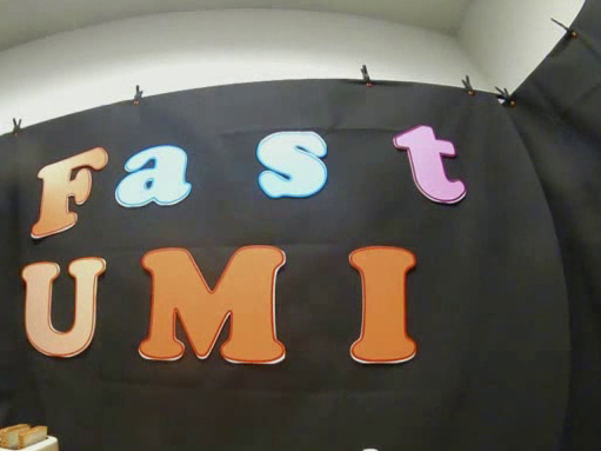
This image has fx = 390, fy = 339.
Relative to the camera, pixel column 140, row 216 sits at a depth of 96cm.
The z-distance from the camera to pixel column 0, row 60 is 141cm.
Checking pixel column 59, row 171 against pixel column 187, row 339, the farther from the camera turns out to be pixel column 59, row 171.
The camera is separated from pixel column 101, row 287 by 87cm.
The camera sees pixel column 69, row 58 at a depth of 135cm.
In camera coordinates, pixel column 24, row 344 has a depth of 80cm.
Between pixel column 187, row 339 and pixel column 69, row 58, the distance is 150cm.
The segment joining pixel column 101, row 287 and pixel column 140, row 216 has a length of 24cm.
